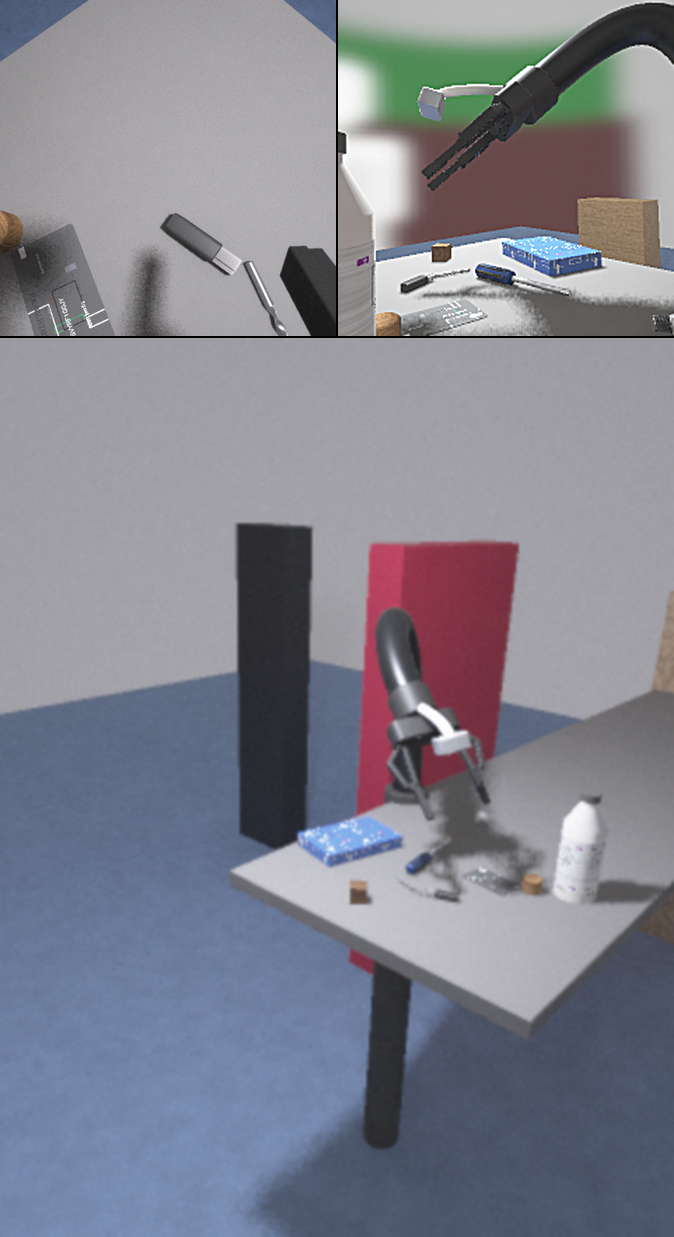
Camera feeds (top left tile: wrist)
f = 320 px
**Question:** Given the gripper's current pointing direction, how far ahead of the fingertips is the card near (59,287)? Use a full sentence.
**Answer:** The along-axis distance from the fingertips to the card near (59,287) works out to 8.9 cm.

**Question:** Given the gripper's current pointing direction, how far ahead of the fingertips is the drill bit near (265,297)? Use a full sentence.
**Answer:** The along-axis distance from the fingertips to the drill bit near (265,297) works out to 6.4 cm.

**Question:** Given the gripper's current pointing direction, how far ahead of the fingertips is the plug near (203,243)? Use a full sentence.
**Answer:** The along-axis distance from the fingertips to the plug near (203,243) works out to 8.9 cm.

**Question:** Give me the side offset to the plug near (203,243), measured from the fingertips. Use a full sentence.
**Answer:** The left-right offset of the plug near (203,243) with respect to the end effector is 5.0 cm to the right.

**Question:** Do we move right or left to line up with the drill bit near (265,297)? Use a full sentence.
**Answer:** In the photo, the drill bit near (265,297) is found to the right of the gripper.

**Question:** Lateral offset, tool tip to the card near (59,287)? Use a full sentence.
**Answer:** The side-to-side move that centers the gripper on the card near (59,287) is 4.8 cm to the left.

